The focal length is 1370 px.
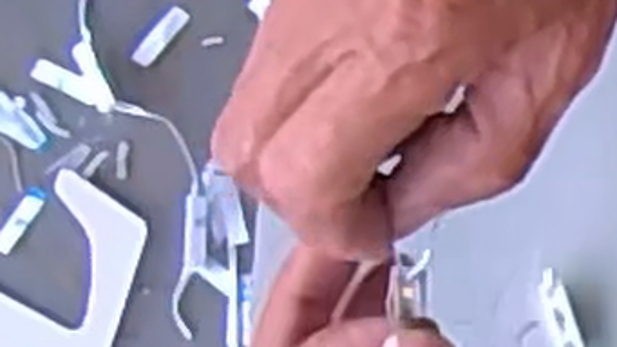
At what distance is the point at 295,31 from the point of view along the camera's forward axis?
0.989 feet

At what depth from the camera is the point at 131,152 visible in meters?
0.495

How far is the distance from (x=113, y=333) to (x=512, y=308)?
0.139m

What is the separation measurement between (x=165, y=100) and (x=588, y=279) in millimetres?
163

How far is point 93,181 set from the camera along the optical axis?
0.493 metres

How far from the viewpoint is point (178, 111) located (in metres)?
0.497

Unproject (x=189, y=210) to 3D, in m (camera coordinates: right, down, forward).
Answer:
(-0.042, 0.013, 0.486)

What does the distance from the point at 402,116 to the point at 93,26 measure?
0.779 feet

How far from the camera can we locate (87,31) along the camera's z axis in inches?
19.62

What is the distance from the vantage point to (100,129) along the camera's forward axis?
1.627 feet

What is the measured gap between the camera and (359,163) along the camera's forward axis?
29.2cm

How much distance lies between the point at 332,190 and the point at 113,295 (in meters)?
0.206

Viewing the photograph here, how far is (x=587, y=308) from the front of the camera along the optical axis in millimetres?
471

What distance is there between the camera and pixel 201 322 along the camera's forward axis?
48.3 cm

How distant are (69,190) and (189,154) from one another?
0.144ft

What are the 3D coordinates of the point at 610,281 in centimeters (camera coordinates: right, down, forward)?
(10.5, 3.7, 47.0)

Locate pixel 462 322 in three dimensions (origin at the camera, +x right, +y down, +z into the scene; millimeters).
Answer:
(53, 52, 475)
